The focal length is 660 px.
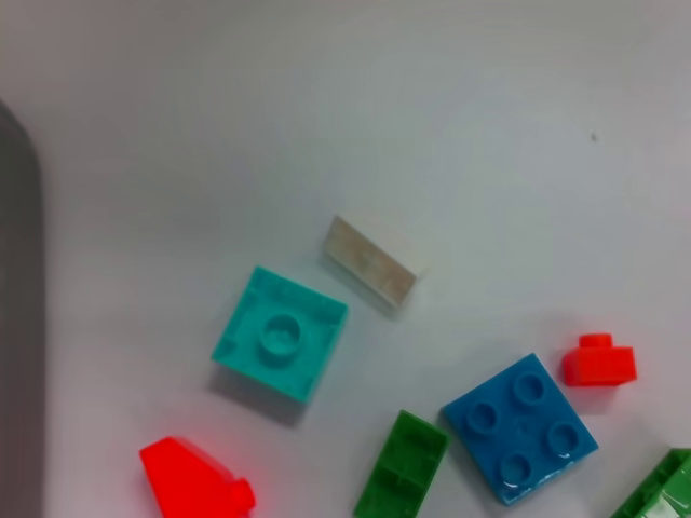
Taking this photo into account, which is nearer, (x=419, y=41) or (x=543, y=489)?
(x=543, y=489)

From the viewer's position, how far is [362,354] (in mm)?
204

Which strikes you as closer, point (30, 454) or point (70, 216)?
point (30, 454)

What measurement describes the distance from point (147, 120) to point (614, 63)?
0.522 feet

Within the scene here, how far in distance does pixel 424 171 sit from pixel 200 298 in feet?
0.276

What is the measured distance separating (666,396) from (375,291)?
91 mm

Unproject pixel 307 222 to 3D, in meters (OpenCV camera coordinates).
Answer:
(-0.010, -0.013, 0.215)

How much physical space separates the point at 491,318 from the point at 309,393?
0.061 meters

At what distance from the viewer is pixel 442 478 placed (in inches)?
7.59

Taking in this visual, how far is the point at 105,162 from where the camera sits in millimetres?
224

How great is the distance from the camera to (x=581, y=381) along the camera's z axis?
18.6 cm

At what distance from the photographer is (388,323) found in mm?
206

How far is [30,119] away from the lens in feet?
0.751

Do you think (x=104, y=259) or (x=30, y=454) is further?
(x=104, y=259)

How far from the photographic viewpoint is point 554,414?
18.5cm

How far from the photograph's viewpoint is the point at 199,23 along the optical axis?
0.770 feet

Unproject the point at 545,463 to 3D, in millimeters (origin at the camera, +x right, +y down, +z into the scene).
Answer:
(57, 55, 182)
